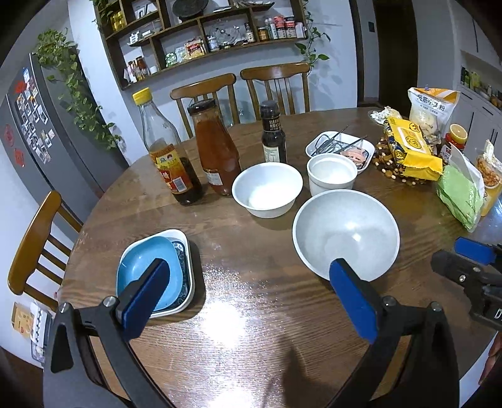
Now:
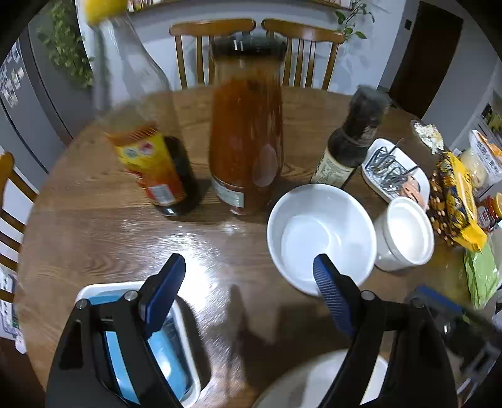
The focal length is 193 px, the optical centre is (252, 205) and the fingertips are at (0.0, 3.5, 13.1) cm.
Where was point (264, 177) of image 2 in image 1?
[227, 164]
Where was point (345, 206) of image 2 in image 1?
[281, 169]
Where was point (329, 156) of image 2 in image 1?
[264, 146]
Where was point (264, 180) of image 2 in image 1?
[229, 168]
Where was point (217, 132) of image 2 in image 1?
[200, 146]
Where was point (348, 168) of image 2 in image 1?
[274, 147]
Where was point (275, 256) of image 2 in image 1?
[241, 203]
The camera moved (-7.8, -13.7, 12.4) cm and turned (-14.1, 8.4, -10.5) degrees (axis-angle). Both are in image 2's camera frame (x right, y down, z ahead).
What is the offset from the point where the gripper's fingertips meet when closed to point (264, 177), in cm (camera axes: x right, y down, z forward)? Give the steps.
Match in image 1: (227, 164)
Lens distortion: small
Without the rotation = (227, 164) rotated by (14.1, -8.4, 10.5) degrees = (207, 101)
Parallax in y = 101 - 177 = -76 px
Pixels from centre = 101 - 205 = -104 px
Depth = (focal length × move down - pixels from centre × move ahead) / parallax = (193 × (-13.7) - (-104) × 12.4) / (-76) = (-2644.1 - (-1289.6)) / (-76) = -1354.5 / (-76) = 17.8 cm
Right of the camera = (x - centre x) × depth / focal length = (264 - 252) × 17.8 / 193 = 1.1 cm
Down from the camera = (y - centre y) × depth / focal length = (177 - 205) × 17.8 / 193 = -2.6 cm
From the fingertips = (right, down, depth) - fingertips = (1.1, -2.6, 17.8) - (0.0, 3.5, 13.1) = (1.1, -6.1, 4.7) cm
Between the fingers? no
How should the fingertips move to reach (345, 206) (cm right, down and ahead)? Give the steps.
Match in image 1: (281, 169)
Lens distortion: small
Without the rotation = (281, 169) rotated by (14.1, -8.4, 10.5) degrees = (265, 121)
Parallax in y = 121 - 206 = -85 px
Pixels from centre = 121 - 205 = -84 px
Depth = (focal length × move down - pixels from centre × move ahead) / parallax = (193 × (-13.7) - (-84) × 12.4) / (-85) = (-2644.1 - (-1041.6)) / (-85) = -1602.5 / (-85) = 18.9 cm
Right of the camera ≈ 10.0 cm
Down from the camera ≈ 0.1 cm
From the fingertips = (right, down, depth) - fingertips = (10.0, 0.1, 18.9) - (0.0, 3.5, 13.1) = (10.0, -3.4, 5.8) cm
Between the fingers? no
